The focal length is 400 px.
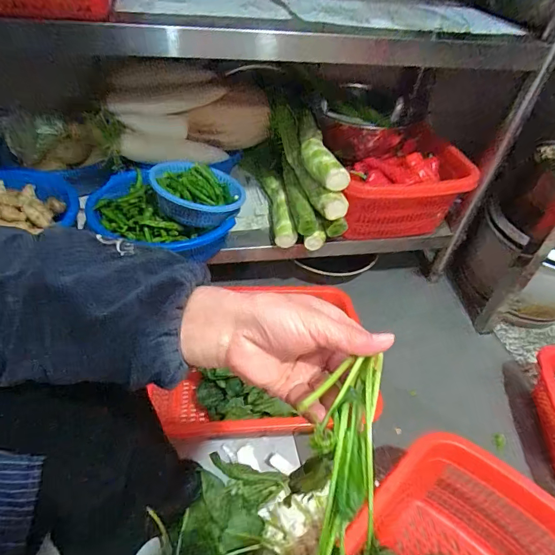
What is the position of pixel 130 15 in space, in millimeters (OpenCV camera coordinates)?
(-224, -399, 612)

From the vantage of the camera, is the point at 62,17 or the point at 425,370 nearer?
the point at 62,17

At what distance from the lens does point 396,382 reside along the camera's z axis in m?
0.902

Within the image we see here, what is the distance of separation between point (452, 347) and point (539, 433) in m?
0.247

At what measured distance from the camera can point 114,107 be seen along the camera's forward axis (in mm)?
917

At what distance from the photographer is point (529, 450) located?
838 millimetres

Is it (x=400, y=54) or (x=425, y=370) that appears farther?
(x=425, y=370)

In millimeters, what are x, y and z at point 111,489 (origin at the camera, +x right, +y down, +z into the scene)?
(-184, 235, 445)

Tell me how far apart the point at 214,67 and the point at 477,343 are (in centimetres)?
94.3

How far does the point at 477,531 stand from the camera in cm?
68.7

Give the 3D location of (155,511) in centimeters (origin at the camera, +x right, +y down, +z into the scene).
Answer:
(-18.0, 34.4, 58.9)

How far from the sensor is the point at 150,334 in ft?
0.884

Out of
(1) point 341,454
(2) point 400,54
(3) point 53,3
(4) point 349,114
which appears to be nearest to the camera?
(1) point 341,454

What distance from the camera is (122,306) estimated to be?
0.266m

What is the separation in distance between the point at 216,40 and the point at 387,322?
73.0 cm

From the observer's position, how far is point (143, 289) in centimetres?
27.1

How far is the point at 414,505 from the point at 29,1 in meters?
0.979

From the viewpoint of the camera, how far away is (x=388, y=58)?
700 mm

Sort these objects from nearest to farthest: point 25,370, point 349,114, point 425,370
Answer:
point 25,370, point 425,370, point 349,114

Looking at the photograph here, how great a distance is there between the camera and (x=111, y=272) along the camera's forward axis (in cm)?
28.4

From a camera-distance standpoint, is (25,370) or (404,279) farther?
(404,279)

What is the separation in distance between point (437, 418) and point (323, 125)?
2.392ft

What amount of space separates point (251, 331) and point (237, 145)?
0.887 m
